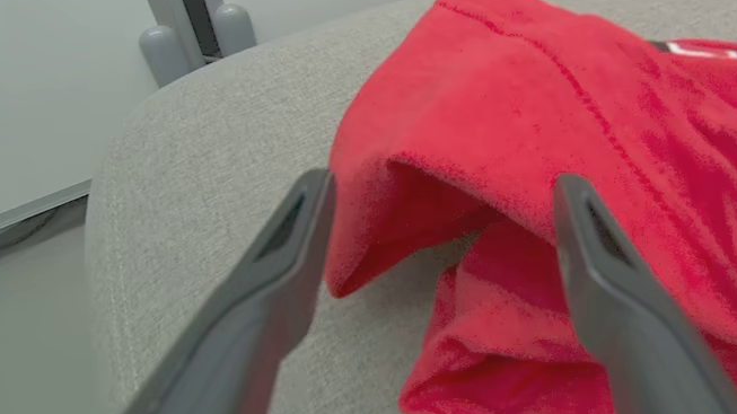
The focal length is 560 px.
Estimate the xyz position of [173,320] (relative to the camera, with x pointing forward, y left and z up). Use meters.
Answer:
(0.241, 0.079, -0.046)

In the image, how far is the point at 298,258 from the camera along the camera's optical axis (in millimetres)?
87

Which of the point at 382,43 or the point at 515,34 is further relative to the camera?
the point at 382,43

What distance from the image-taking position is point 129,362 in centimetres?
24.5

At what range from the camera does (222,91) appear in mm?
338

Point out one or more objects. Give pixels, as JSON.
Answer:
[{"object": "clothing", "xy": [632, 130]}]

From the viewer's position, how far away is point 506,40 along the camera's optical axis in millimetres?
144

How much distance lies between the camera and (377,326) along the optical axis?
20.8 centimetres

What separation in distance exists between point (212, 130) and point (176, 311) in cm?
10.9

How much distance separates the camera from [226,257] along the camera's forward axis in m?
0.250

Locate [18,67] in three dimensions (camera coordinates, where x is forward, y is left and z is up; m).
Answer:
(0.584, 0.349, 0.141)

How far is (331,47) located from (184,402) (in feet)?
1.017

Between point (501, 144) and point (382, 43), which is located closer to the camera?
point (501, 144)

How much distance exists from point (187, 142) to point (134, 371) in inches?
4.88

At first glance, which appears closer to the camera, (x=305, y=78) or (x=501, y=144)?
(x=501, y=144)

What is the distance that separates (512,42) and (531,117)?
0.089 feet

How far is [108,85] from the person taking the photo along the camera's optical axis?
0.637m

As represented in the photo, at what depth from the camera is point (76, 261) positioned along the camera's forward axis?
0.734 metres
